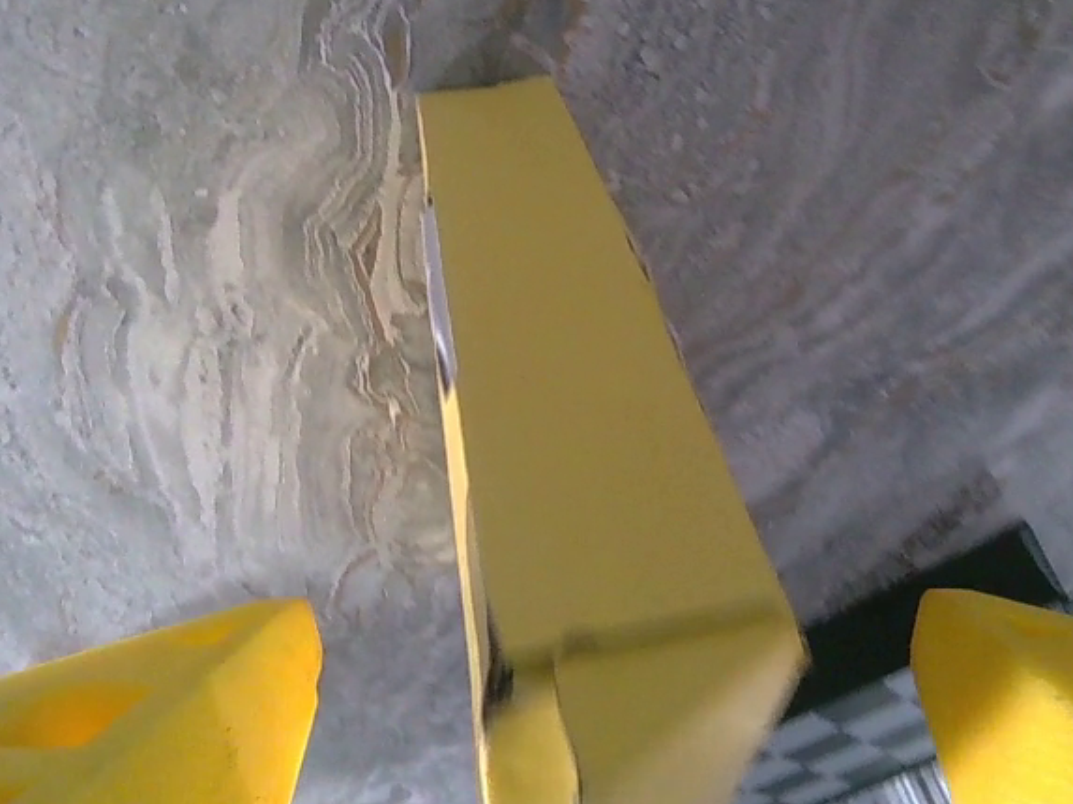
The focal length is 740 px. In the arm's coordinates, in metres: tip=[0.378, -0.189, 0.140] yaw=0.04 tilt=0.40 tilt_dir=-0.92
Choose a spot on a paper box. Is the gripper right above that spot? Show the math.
Paper box: pixel (635, 645)
Spot straight below the gripper: (611, 633)
Error right in the picture ≈ 0.000 m
Error up in the picture ≈ 0.018 m
Picture right, in the arm's axes = (cos(yaw), sin(yaw)) = (cos(0.04), sin(0.04)) = (0.999, 0.040)
Picture up, in the arm's axes = (-sin(yaw), cos(yaw)) = (-0.040, 0.999)
Move = error right * picture right + error up * picture up = 0.000 * (0.999, 0.040) + 0.018 * (-0.040, 0.999) = (-0.001, 0.018) m
New position = tip + move = (0.378, -0.189) + (-0.001, 0.018) = (0.377, -0.171) m
Length of the move = sqrt((-0.001)^2 + 0.018^2) = 0.018 m
Lined up (within 0.02 m)? 0.018 < 0.02, so yes
